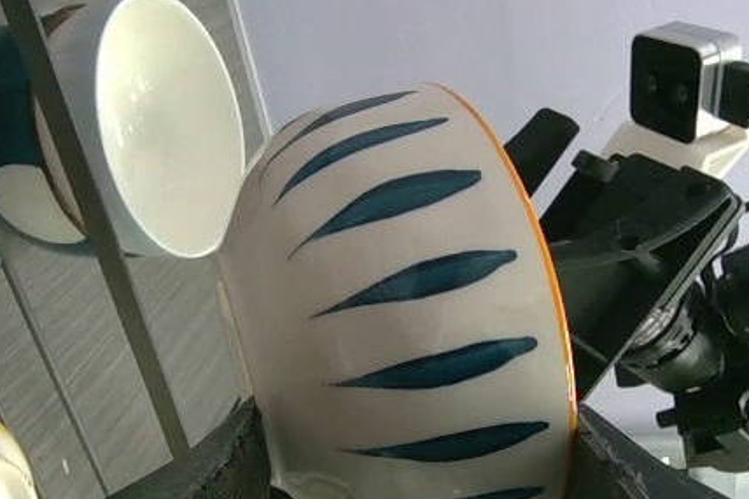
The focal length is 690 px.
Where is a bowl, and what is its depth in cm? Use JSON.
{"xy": [394, 309], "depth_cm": 11.6}
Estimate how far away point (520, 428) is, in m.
0.120
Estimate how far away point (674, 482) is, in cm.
9.5
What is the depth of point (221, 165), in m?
0.367
